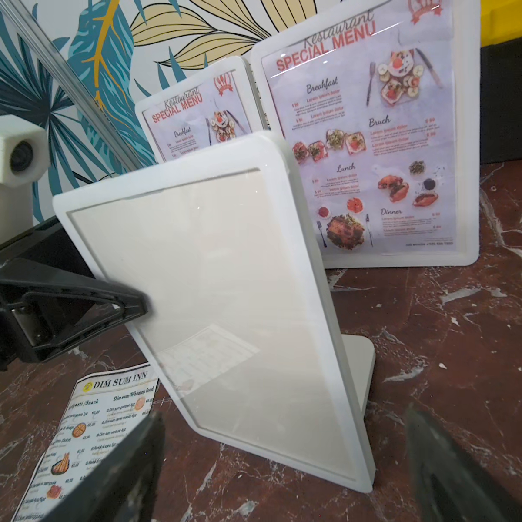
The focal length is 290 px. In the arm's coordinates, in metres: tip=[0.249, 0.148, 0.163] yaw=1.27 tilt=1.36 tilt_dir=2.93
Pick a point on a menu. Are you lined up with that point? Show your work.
Menu: at (362, 82)
Spot straight below the gripper: below the picture
Gap right in the picture ≈ 0.075 m
Gap up in the picture ≈ 0.222 m
Picture right, in the arm's axes = (cos(yaw), sin(yaw)) = (cos(1.27), sin(1.27)) = (0.296, 0.955)
Picture up, in the arm's axes = (-sin(yaw), cos(yaw)) = (-0.955, 0.296)
Move = gap right × picture right + gap up × picture up = 0.075 × (0.296, 0.955) + 0.222 × (-0.955, 0.296) = (-0.190, 0.137) m
Goal = tip + move = (0.249, 0.148) + (-0.190, 0.137) = (0.059, 0.285) m
Distance to move = √((-0.190)² + 0.137²) = 0.234 m
Lined up (within 0.02 m)? 0.234 ≥ 0.02, so no
